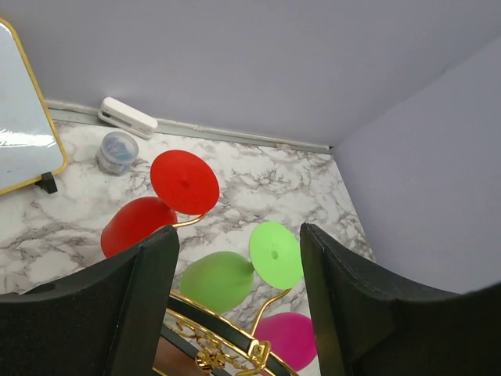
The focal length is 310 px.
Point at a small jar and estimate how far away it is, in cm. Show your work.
Position in the image: (118, 151)
Endpoints: (107, 173), (127, 133)
Span in pixels = √((127 − 107)² + (173 − 133)²) = 45 px
Physical span ≈ 7.7 cm
Depth = focal length × physical span ÷ span in pixels = 310 × 7.7 ÷ 45 = 53.0 cm
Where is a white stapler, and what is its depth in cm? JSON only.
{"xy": [127, 117], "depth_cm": 57.3}
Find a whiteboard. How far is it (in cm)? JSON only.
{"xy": [23, 133], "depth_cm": 42.1}
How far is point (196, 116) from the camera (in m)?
0.70
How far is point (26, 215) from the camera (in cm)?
43.3
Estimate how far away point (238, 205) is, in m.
0.69
